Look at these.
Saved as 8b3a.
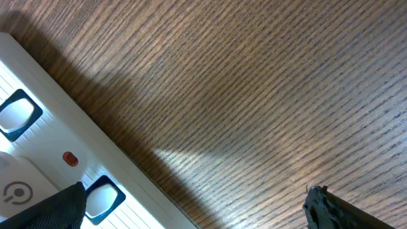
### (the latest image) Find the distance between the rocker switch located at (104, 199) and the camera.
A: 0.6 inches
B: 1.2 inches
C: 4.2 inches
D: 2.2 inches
C

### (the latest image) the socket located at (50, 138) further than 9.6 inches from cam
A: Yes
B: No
B

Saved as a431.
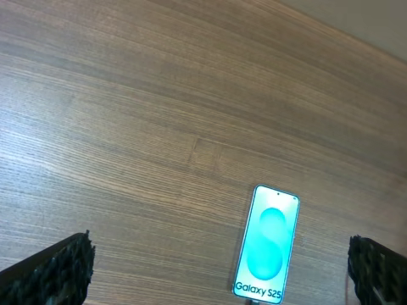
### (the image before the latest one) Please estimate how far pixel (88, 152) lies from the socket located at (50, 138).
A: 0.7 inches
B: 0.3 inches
A

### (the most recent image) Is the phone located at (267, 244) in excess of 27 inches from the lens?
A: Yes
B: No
B

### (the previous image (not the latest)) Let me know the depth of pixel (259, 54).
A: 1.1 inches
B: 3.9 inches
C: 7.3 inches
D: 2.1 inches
B

